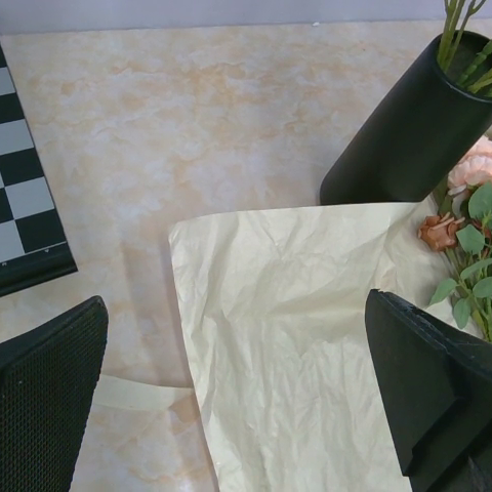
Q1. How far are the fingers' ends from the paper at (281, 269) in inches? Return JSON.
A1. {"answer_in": 9.5}

